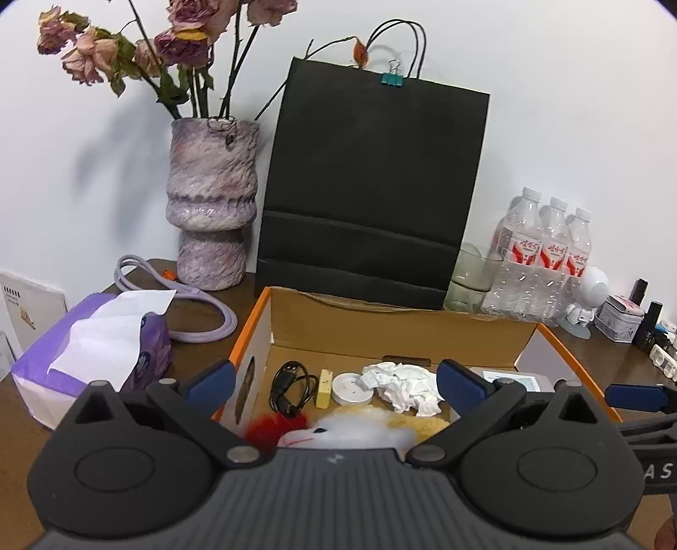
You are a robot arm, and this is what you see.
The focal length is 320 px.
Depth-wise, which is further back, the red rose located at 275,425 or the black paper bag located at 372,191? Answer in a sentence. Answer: Between the red rose located at 275,425 and the black paper bag located at 372,191, the greater distance from the camera belongs to the black paper bag.
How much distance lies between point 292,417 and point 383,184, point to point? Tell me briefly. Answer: The distance separating point 292,417 and point 383,184 is roughly 11 in.
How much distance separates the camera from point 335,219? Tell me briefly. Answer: Point 335,219 is at a depth of 15 in.
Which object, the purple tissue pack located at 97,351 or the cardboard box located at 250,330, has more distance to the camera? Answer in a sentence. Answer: Comparing how far the purple tissue pack located at 97,351 and the cardboard box located at 250,330 are from the camera, the farther is the cardboard box.
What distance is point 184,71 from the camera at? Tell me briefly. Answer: The depth of point 184,71 is 11 in.
